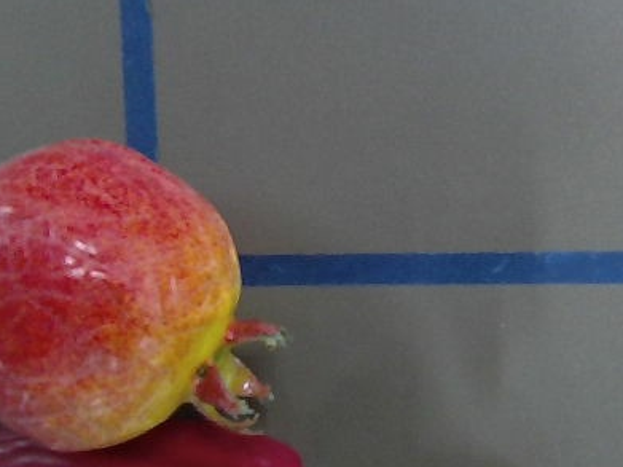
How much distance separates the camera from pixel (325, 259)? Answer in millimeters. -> about 229 millimetres
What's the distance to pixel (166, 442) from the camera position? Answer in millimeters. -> about 208 millimetres
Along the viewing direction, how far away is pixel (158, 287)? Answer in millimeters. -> about 171 millimetres
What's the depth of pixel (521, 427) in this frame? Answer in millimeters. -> about 221 millimetres
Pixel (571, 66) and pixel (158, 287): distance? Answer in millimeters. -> about 136 millimetres
